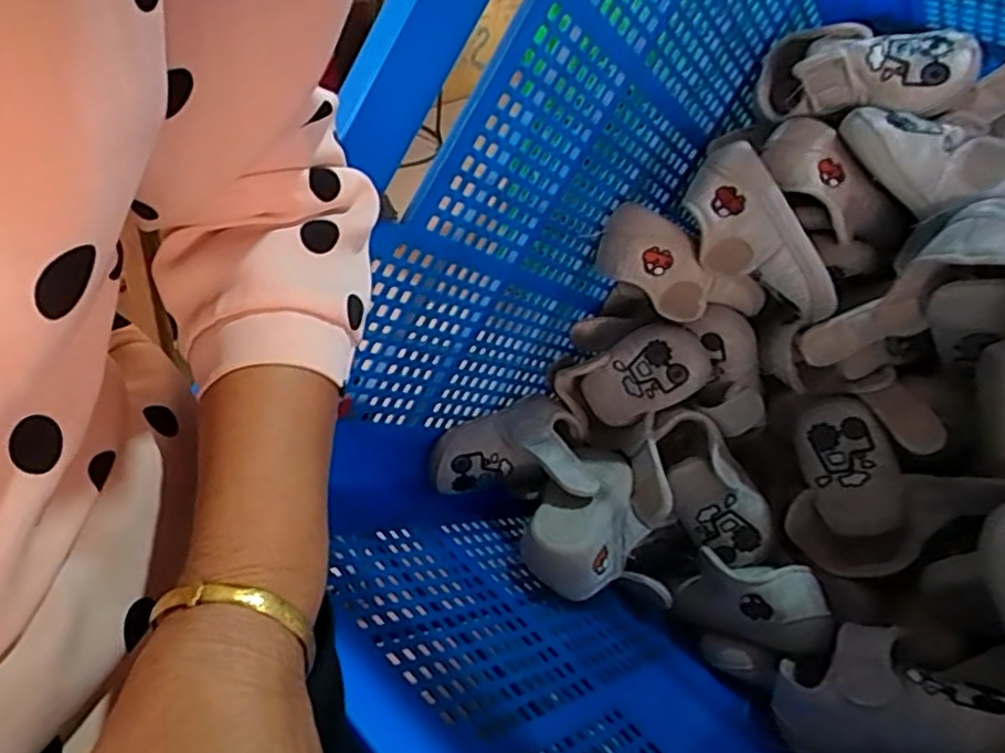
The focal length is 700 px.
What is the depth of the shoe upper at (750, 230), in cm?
54.3
